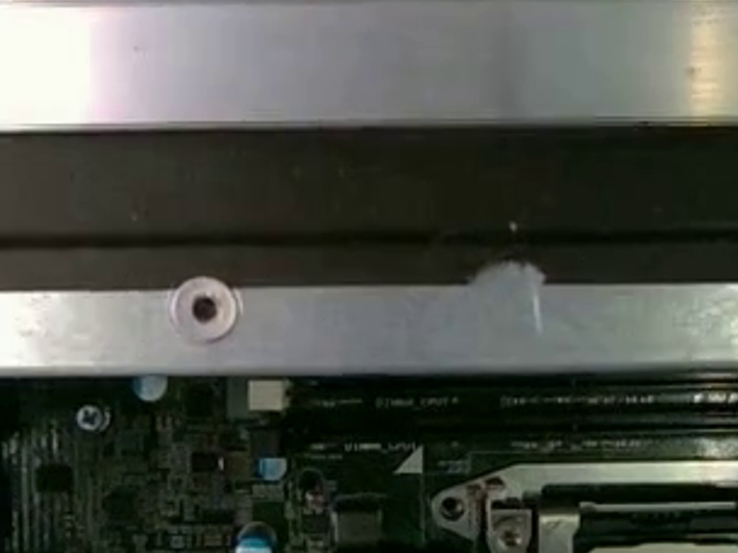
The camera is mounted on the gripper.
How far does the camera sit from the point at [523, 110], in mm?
244 mm
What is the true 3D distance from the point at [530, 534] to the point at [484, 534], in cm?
1.0 cm
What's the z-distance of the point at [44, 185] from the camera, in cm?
7.1 cm
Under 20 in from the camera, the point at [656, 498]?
yes
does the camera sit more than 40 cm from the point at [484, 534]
no
